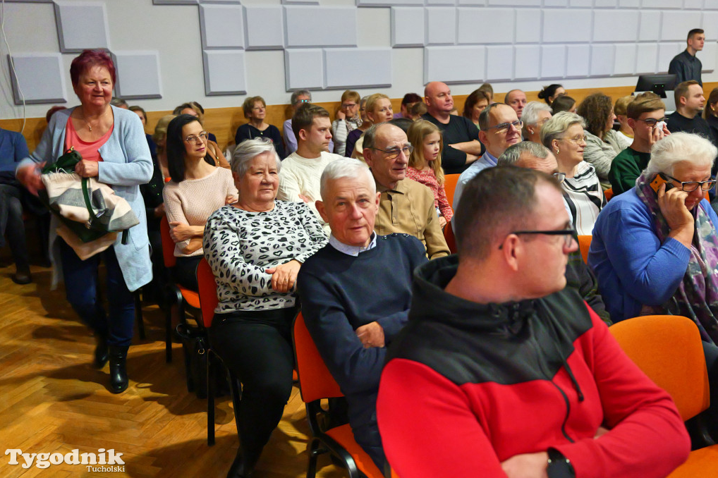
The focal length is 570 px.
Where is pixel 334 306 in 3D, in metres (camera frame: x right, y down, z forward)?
(-0.07, 0.21, 1.76)

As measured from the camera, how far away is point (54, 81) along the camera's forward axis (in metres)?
5.10

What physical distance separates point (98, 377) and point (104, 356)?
0.15 m

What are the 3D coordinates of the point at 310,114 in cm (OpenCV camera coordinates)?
(-30, -77, 357)

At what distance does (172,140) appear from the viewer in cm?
324

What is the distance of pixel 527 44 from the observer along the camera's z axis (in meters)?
7.62

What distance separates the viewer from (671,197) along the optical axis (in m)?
2.02

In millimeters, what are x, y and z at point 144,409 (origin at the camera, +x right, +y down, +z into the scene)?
(-1024, 816, 2740)

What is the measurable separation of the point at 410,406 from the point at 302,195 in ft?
8.22

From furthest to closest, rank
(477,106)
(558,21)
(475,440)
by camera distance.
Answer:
(558,21) → (477,106) → (475,440)

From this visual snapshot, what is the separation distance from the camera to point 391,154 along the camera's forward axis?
9.50 ft

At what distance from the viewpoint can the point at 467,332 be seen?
108 centimetres

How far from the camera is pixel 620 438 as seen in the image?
44.3 inches

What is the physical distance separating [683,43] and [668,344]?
8906 mm

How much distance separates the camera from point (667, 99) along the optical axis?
5.97 meters

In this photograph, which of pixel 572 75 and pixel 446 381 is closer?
pixel 446 381

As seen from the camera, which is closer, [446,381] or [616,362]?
[446,381]

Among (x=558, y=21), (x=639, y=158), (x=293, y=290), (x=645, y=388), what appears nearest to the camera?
(x=645, y=388)

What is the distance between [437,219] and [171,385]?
63.7 inches

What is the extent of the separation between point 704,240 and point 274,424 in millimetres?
1720

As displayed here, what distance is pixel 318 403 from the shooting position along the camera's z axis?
6.26ft

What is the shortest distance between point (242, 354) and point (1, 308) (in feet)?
9.21
